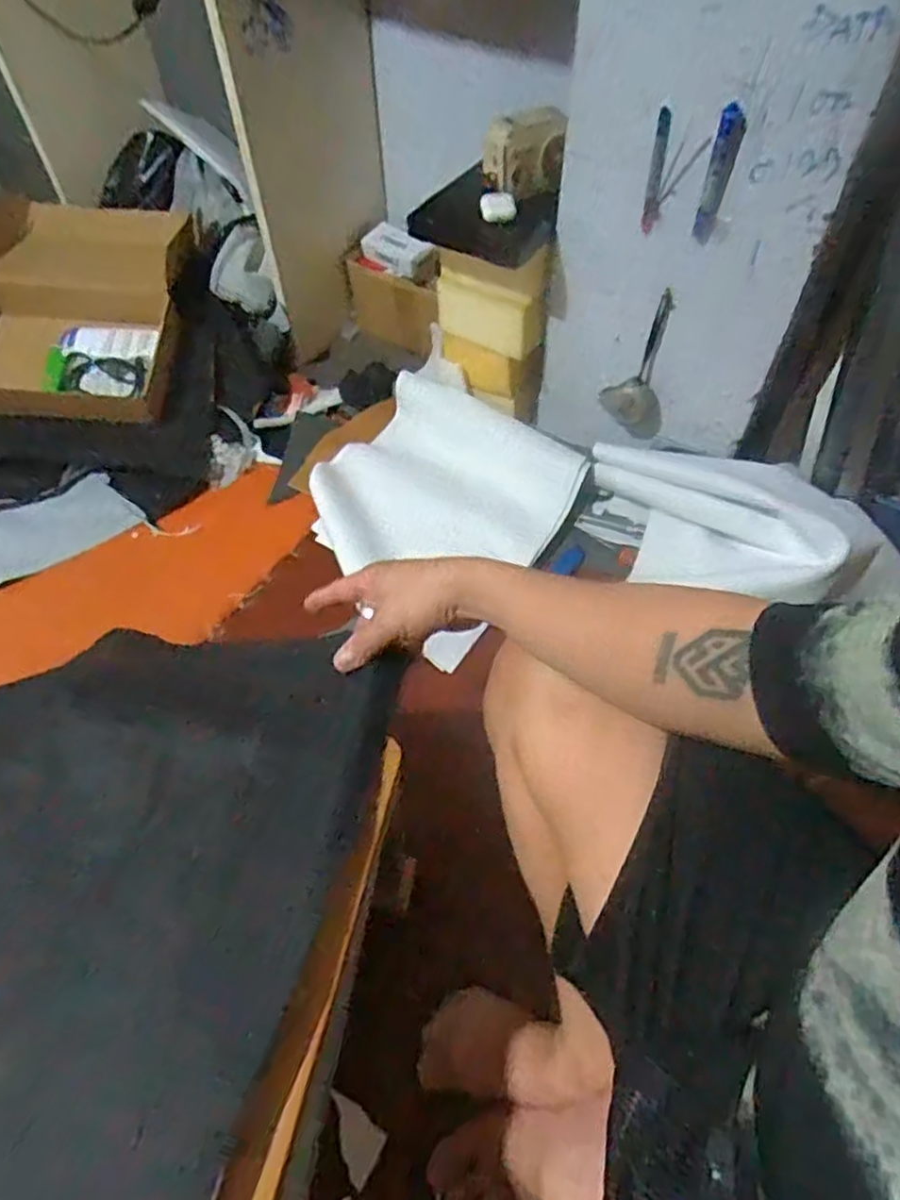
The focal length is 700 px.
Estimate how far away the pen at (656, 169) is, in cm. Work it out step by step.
Edges: (666, 104), (647, 233)
Real span across the line of sight ≈ 14.8 cm
Span in the image = √((666 - 647)² + (233 - 104)²) = 130 px
Depth = focal length · real span / span in the image = 700 · 14.8 / 130 = 79.7 cm
